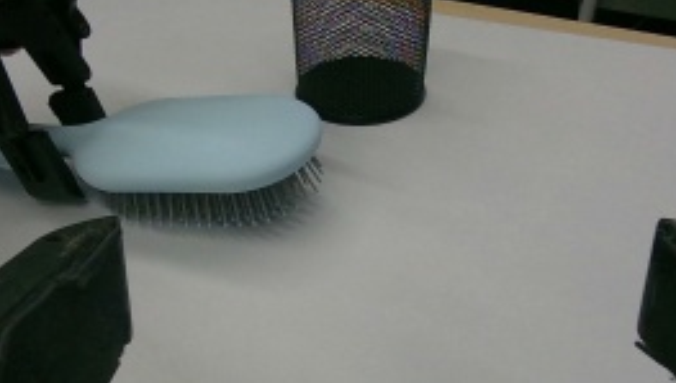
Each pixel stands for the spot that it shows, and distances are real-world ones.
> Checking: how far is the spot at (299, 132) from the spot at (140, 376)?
It comes to 0.117 meters.
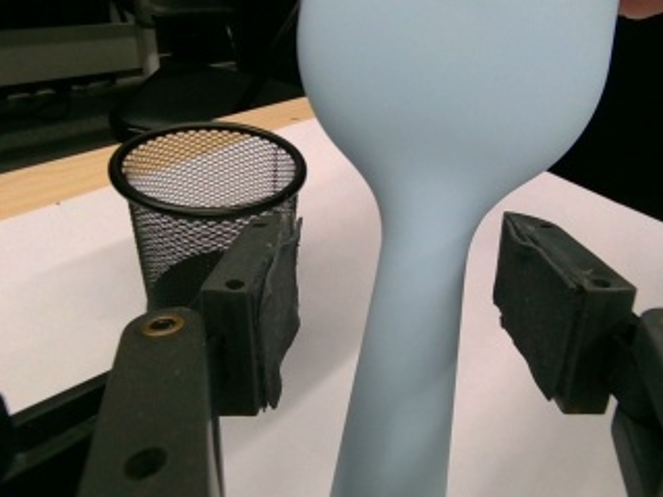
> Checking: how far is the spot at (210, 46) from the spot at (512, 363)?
It comes to 2.221 meters.
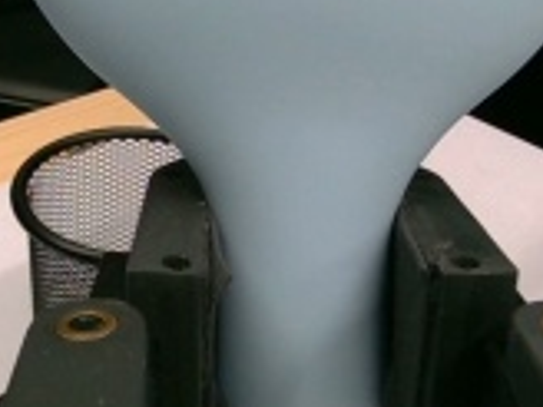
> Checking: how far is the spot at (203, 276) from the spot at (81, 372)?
It comes to 0.018 meters.
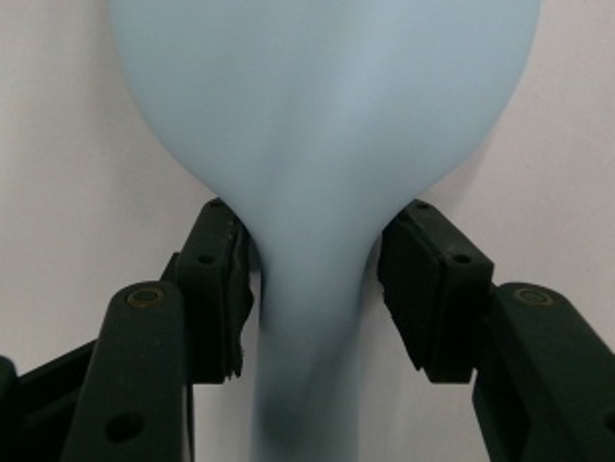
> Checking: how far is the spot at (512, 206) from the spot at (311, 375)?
It comes to 0.070 meters.
